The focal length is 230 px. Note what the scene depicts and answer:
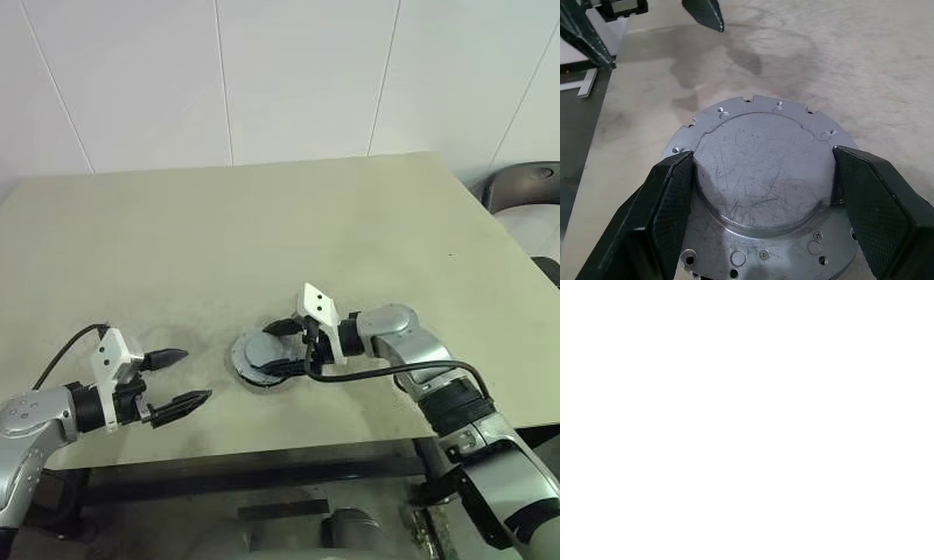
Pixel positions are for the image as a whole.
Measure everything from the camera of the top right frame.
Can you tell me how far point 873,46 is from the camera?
0.805ft

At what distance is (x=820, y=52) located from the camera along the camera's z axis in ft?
0.814

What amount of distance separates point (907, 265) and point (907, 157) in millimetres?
123

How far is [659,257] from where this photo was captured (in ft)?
0.205

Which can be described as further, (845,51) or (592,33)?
(845,51)

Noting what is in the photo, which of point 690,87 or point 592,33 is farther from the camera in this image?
point 690,87

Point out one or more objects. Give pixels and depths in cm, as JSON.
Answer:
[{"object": "lid", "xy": [761, 175], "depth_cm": 9.7}]

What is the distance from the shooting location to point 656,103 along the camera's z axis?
224mm

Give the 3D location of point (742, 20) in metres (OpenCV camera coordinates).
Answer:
(-0.002, -0.159, 0.306)

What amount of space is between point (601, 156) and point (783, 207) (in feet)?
0.555

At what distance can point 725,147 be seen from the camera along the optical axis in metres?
0.104

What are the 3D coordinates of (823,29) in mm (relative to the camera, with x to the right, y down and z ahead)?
(95, -132, 276)

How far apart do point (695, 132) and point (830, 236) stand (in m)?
0.073

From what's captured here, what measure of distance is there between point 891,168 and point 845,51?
0.209m

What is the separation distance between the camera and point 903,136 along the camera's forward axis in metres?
0.171

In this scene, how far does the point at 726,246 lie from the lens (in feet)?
0.276

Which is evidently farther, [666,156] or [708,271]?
[666,156]

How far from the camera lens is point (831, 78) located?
0.220 meters
